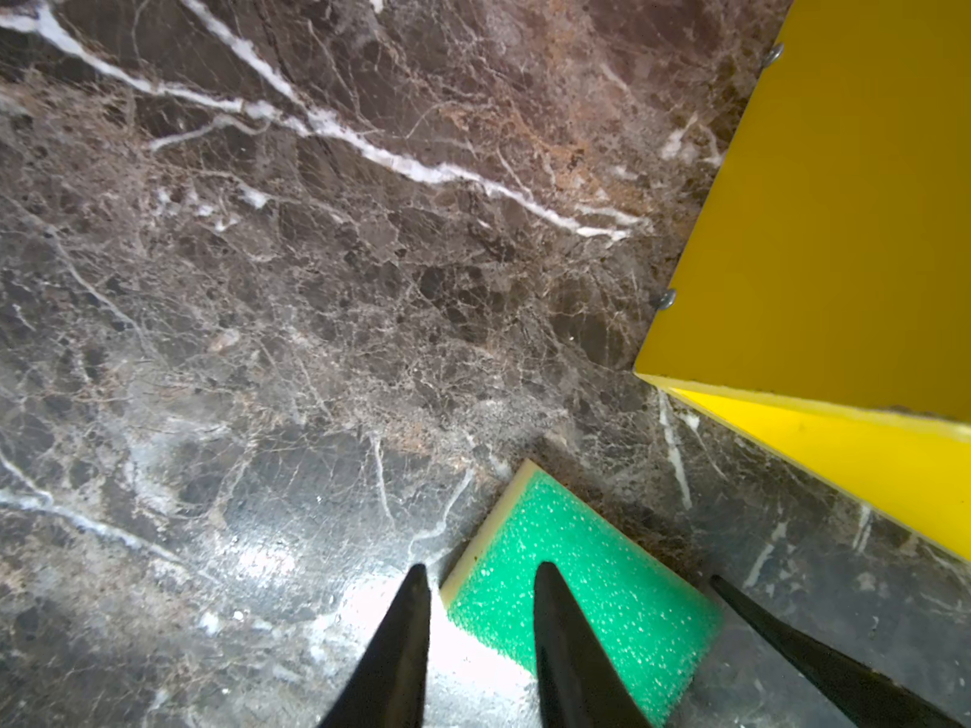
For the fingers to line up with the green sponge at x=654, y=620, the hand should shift 8 cm to the right.
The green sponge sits 18 cm from the camera.
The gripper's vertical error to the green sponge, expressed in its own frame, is 9 cm down.
